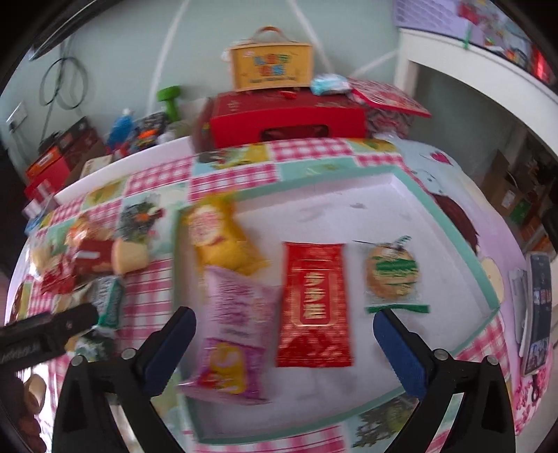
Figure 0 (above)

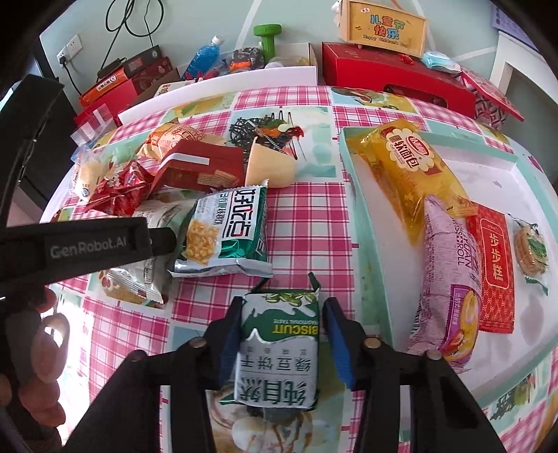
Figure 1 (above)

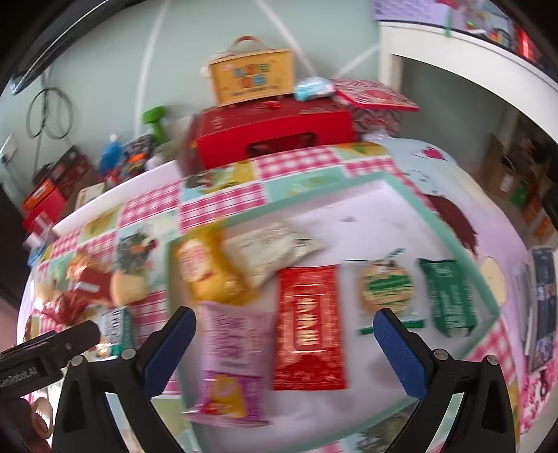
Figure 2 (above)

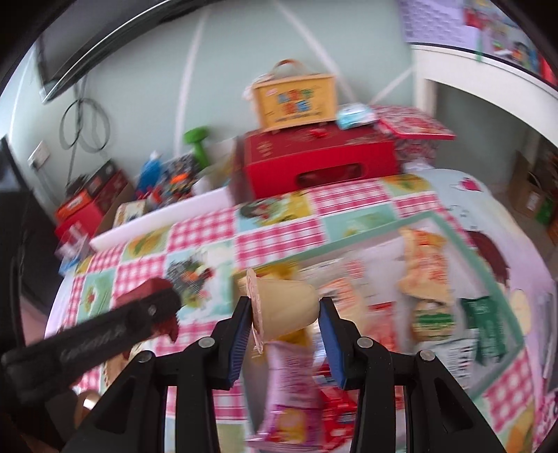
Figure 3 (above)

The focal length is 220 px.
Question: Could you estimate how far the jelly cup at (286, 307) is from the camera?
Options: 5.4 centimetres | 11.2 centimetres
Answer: 11.2 centimetres

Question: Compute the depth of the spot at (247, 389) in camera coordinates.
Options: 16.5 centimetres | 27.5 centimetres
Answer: 16.5 centimetres

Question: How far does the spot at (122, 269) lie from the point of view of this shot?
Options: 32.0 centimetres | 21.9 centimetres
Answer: 32.0 centimetres

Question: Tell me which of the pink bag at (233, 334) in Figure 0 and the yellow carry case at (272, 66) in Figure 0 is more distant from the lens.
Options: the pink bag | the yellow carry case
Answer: the yellow carry case

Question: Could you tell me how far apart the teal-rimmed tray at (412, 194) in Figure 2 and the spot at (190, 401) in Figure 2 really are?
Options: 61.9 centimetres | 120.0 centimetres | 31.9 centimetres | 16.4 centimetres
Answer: 31.9 centimetres

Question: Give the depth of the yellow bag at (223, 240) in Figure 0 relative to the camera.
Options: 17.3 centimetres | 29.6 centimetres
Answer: 17.3 centimetres

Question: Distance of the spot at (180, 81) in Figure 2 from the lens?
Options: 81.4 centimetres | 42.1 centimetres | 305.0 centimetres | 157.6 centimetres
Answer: 42.1 centimetres

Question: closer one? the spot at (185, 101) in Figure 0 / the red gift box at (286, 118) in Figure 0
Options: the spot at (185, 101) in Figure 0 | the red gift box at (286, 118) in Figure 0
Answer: the red gift box at (286, 118) in Figure 0

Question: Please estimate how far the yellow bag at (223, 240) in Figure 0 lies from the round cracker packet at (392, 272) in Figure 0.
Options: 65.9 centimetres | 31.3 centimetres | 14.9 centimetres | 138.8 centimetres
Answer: 14.9 centimetres

